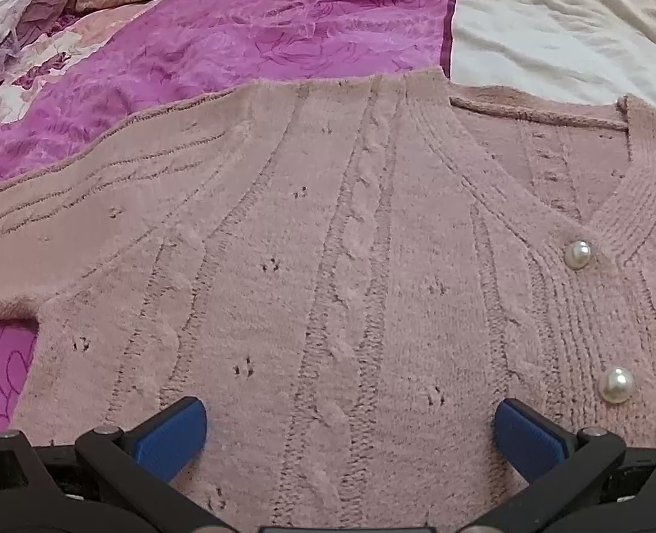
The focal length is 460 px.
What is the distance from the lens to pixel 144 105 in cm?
31.1

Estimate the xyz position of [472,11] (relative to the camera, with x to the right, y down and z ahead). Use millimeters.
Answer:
(146, -268, 404)

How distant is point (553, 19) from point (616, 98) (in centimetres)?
19.2

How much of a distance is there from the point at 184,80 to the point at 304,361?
0.276 meters

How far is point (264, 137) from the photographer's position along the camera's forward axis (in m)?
0.261

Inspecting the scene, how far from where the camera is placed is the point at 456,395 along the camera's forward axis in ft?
0.498

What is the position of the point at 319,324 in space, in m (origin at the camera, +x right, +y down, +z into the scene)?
(-0.003, 0.022, 0.175)

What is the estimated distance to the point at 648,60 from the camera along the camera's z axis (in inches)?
13.02

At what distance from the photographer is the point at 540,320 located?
0.545ft

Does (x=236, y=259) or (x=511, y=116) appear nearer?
(x=236, y=259)

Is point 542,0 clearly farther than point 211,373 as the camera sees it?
Yes

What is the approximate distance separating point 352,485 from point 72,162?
268 millimetres

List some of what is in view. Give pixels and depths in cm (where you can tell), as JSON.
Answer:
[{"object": "patchwork quilt", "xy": [258, 41], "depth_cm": 38.7}, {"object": "pale pink cable-knit cardigan", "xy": [349, 254]}]

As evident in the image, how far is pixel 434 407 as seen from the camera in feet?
0.492

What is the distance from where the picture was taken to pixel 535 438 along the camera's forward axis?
10.1cm

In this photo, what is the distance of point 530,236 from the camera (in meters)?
0.198

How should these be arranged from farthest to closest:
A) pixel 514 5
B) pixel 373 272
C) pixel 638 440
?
pixel 514 5, pixel 373 272, pixel 638 440

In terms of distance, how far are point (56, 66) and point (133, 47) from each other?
0.373ft
